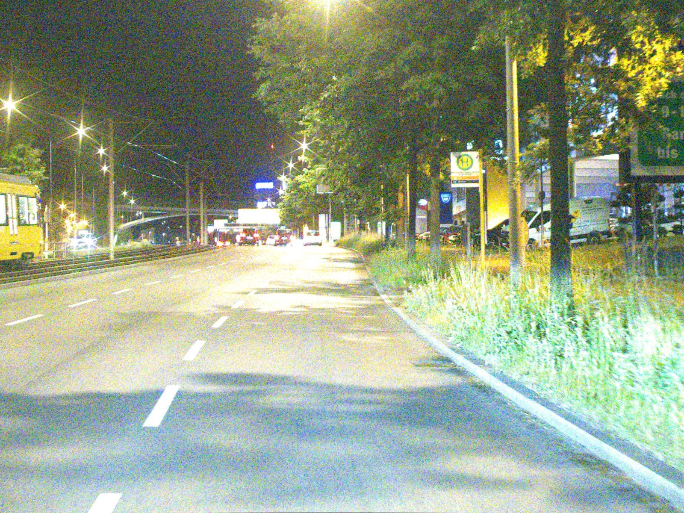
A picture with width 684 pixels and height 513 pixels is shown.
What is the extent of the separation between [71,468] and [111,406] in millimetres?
3663

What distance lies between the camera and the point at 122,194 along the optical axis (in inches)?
3030

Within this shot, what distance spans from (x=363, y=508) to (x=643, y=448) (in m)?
2.44

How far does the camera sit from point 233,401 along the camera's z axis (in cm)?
1350

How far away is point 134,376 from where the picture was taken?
15.6 m

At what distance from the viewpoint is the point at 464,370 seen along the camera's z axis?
16591 millimetres

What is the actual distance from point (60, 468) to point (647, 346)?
5.47 metres

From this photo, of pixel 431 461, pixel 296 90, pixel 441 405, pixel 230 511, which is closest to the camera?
pixel 230 511

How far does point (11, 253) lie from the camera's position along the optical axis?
5401 centimetres

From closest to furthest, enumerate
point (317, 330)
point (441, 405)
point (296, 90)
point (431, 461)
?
point (431, 461) → point (441, 405) → point (317, 330) → point (296, 90)

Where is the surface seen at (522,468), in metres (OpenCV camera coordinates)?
(1.21, 1.41, 9.86)

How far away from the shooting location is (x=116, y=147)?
76991 millimetres

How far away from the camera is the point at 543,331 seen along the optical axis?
16.3 metres

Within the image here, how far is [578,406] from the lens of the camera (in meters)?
11.9

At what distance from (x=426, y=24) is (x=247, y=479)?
27.7m

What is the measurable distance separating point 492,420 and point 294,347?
772 centimetres

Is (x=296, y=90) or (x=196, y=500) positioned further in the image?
(x=296, y=90)

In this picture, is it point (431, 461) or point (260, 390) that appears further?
point (260, 390)

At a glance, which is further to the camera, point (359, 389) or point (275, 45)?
point (275, 45)

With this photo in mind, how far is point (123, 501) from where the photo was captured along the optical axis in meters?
8.48

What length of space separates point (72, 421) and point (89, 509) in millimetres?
3865

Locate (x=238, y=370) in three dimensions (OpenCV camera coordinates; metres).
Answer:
(-1.15, 1.27, 16.33)

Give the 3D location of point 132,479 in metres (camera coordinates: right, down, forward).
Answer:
(-1.32, 1.40, 9.23)
